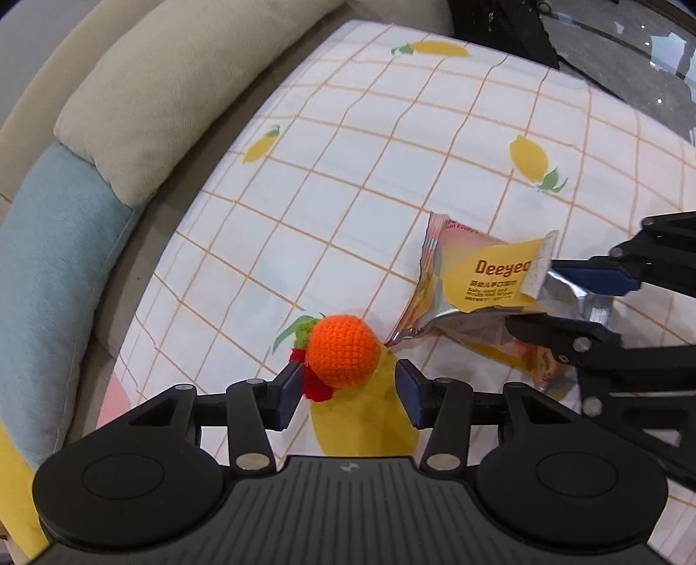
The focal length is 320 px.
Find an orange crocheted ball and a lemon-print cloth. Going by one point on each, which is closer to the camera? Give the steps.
Orange crocheted ball: at (344, 348), depth ~ 15.0 cm
Lemon-print cloth: at (310, 216), depth ~ 23.4 cm
Comparison: 15.0 < 23.4
Closer to the camera: orange crocheted ball
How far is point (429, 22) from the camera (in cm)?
45.6
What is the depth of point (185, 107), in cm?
24.8
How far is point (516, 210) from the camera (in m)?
0.185
